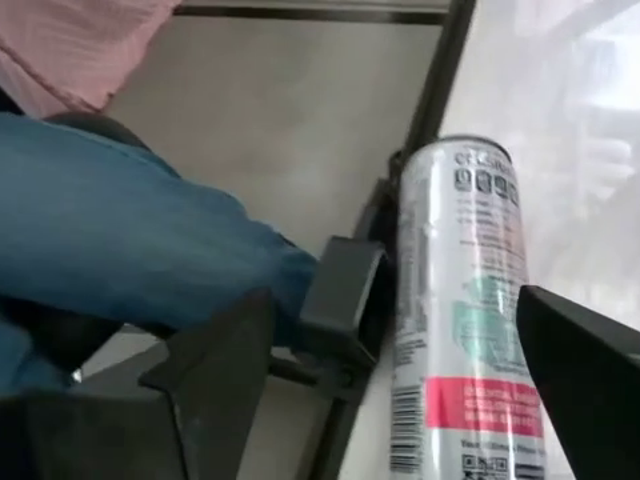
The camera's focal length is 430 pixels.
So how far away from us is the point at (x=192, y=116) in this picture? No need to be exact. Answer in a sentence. That's 5 feet.
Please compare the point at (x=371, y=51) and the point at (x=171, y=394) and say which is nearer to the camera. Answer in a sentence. The nearer one is the point at (x=171, y=394).
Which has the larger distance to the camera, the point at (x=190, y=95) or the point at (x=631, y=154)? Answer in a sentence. I think the point at (x=190, y=95).
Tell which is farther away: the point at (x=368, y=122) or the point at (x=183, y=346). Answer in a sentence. The point at (x=368, y=122) is further away.
